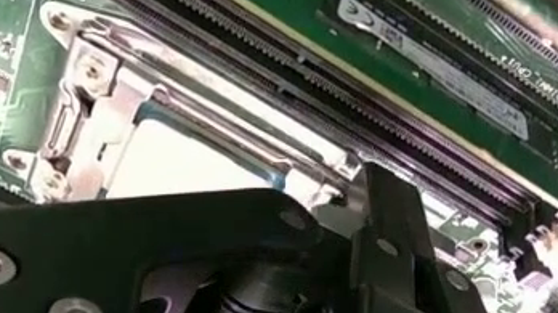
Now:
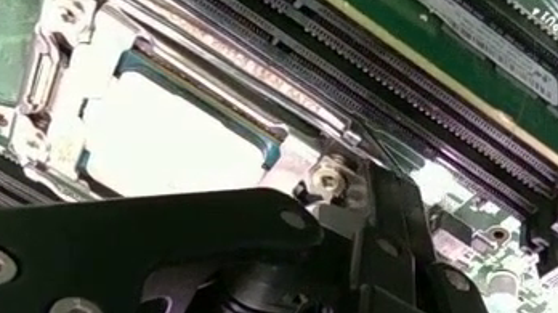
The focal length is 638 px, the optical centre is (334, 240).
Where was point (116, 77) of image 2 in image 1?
[134, 124]
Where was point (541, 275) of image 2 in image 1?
[518, 279]
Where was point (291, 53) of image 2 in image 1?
[294, 99]
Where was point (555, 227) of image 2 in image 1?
[528, 237]
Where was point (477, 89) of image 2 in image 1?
[462, 132]
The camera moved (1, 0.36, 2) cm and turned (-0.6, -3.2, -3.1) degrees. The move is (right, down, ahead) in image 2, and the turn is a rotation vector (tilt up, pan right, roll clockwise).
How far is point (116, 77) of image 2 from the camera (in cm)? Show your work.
In image 1: (134, 124)
Lens distortion: small
With the camera's turn undone = (134, 124) rotated by (0.6, 3.2, 3.1) degrees = (179, 109)
Parallax in x = 179 - 116 = 63 px
Pixels from centre = 179 - 334 = -155 px
Depth = (focal length * move right - pixels from centre * move ahead) / parallax = (638 * 1 - (-155) * 2) / 63 = (638 - (-310)) / 63 = 948 / 63 = 15.0 cm
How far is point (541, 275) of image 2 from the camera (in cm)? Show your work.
In image 1: (518, 279)
Lens distortion: small
With the camera's turn undone = (518, 279) rotated by (0.6, 3.2, 3.1) degrees = (555, 284)
Parallax in x = 555 - 541 = 14 px
Pixels from centre = 555 - 334 = 221 px
Depth = (focal length * move right - pixels from centre * move ahead) / parallax = (638 * 1 - 221 * 2) / 14 = (638 - 442) / 14 = 196 / 14 = 14.0 cm
